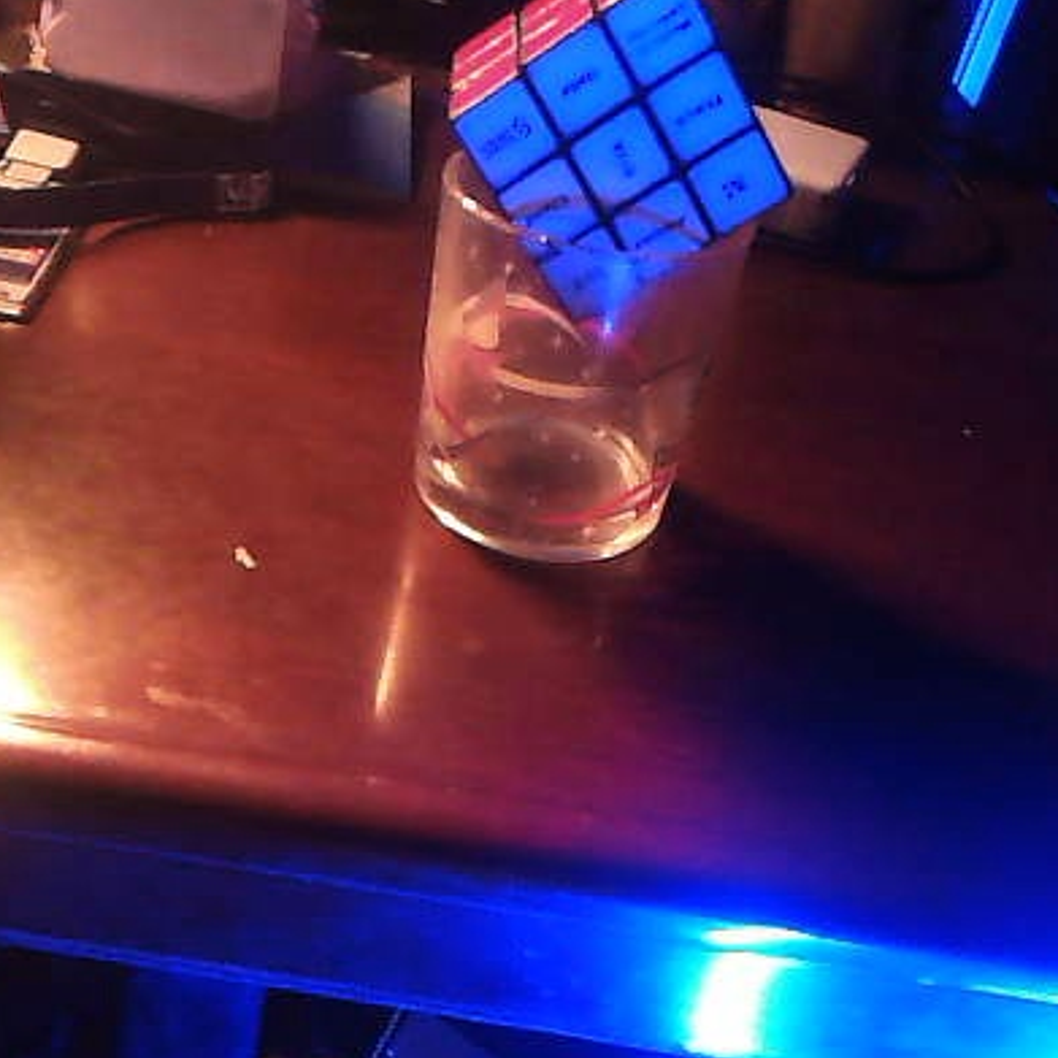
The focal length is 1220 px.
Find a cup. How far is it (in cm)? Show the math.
Location: (569, 350)
Endpoints: (427, 339), (690, 403)
Span in the image = sqrt((690 - 427)**2 + (403 - 339)**2) = 271 px
True span ~ 7.1 cm
Depth = focal length * true span / span in the image = 1220 * 7.1 / 271 = 32.0 cm
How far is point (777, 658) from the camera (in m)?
0.32
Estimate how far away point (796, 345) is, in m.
0.47
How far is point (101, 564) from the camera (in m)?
0.32
